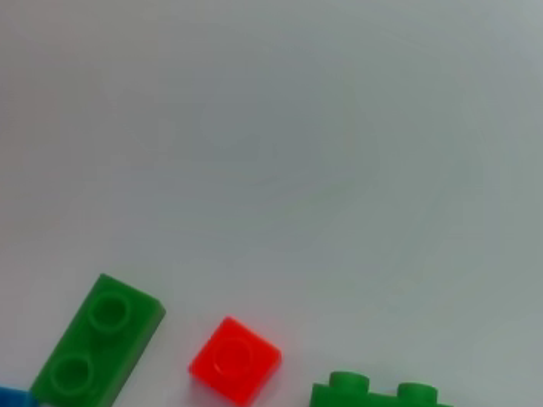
Where along the depth axis is point [265, 129], counting from the camera? Tell me briefly.
Answer: 24.6 cm.
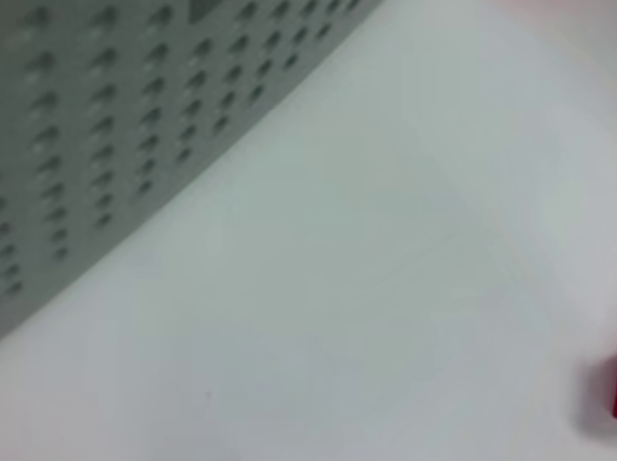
Where along the depth axis is point [73, 170], counting from the camera? Tell me briefly.
Answer: 16.6 cm.
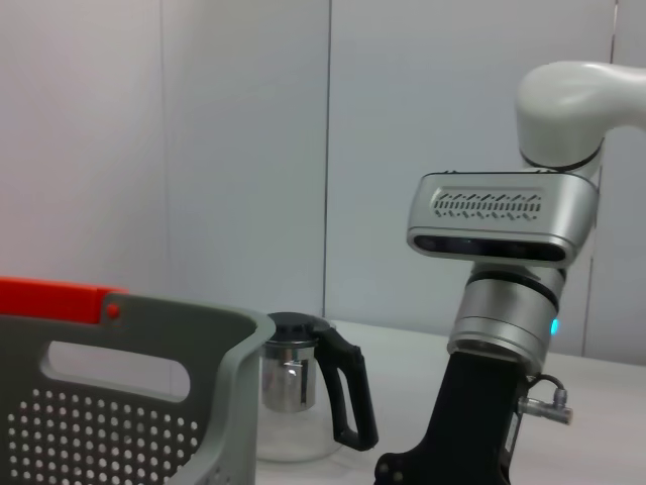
Where along the depth axis is point [34, 393], counting from the camera? Tell me briefly.
Answer: 41.2 cm.
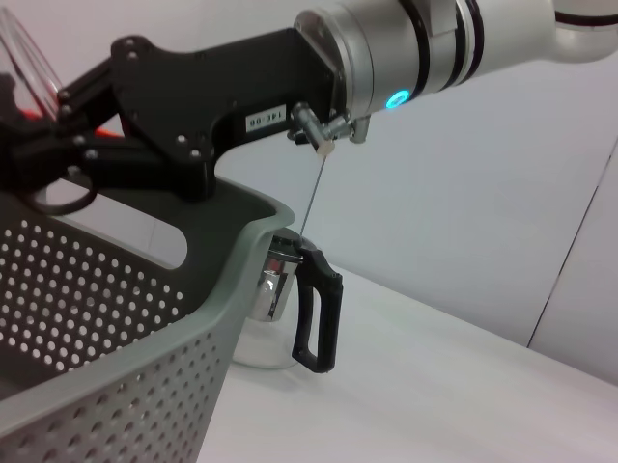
Where along the depth axis is point [407, 386], counting from the camera? Tell me briefly.
Answer: 61.3 cm.
